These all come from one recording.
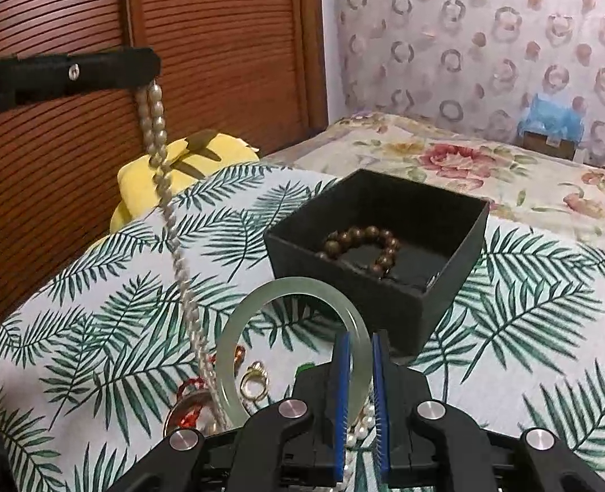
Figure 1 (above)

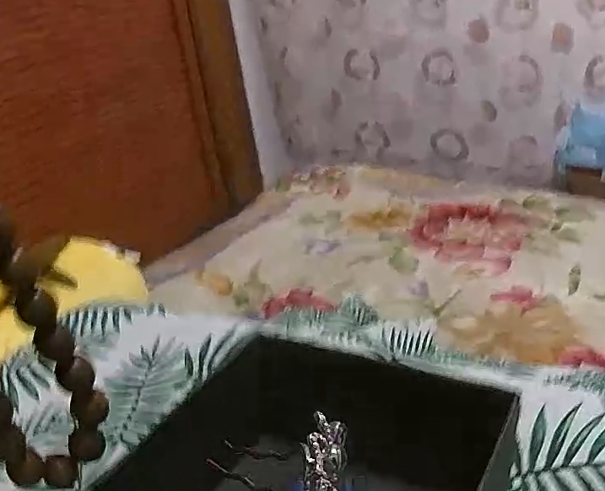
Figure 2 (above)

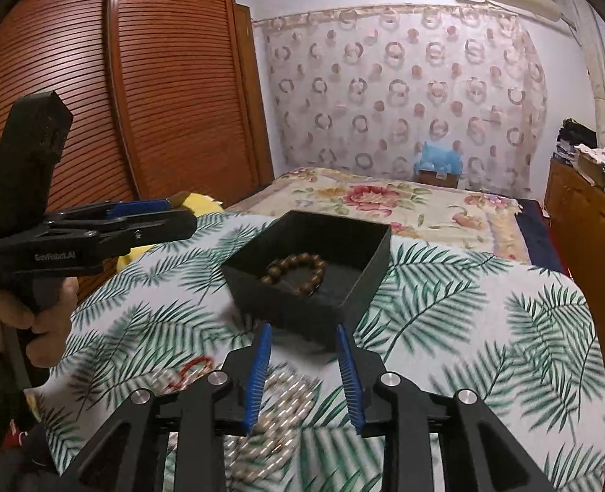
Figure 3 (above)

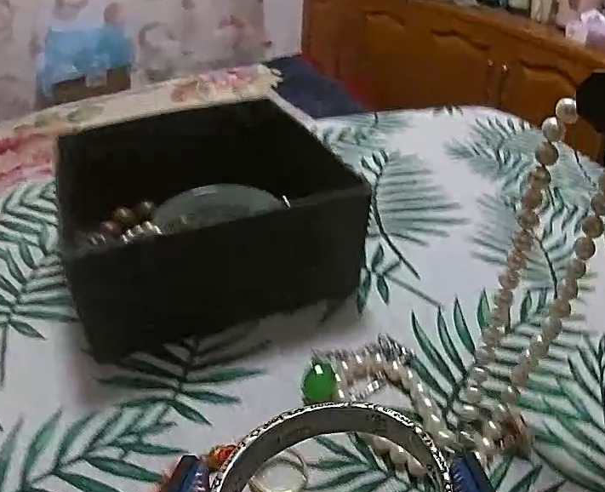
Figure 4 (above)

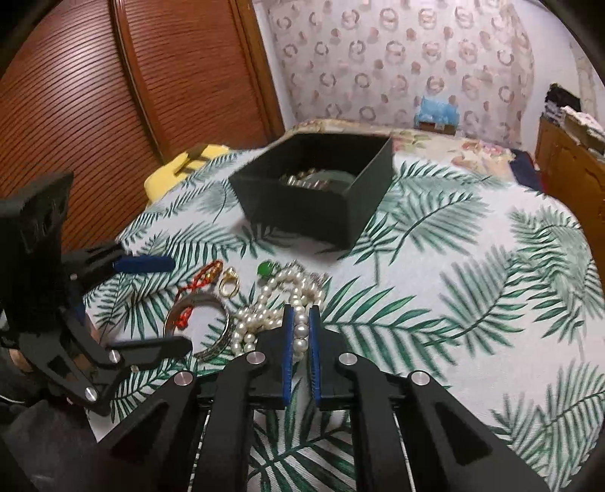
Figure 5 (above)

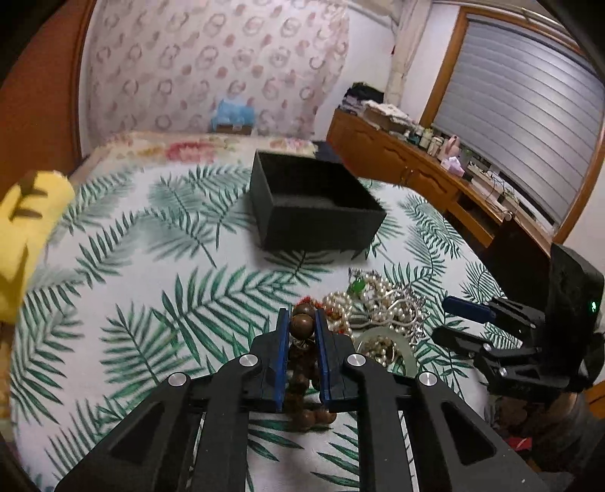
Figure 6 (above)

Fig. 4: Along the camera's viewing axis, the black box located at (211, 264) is 203 mm out.
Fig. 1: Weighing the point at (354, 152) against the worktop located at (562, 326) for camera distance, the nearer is the worktop located at (562, 326).
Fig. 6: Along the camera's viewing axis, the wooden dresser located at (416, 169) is 1348 mm out.
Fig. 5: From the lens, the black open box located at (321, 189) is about 160 mm away.
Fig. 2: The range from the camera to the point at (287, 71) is 2232 mm.
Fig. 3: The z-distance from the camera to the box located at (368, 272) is 211 mm.
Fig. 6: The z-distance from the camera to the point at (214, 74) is 1382 mm.
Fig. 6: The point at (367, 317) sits 205 mm from the camera.
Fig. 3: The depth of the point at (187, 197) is 774 mm.
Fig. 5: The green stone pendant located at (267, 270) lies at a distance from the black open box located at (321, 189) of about 73 mm.
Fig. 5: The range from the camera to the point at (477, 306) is 127 mm.
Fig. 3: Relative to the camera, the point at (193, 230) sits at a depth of 150 mm.
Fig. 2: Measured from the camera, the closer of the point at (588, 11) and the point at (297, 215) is the point at (297, 215).
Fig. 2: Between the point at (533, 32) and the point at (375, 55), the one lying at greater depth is the point at (375, 55).
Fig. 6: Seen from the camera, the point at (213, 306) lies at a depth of 173 mm.
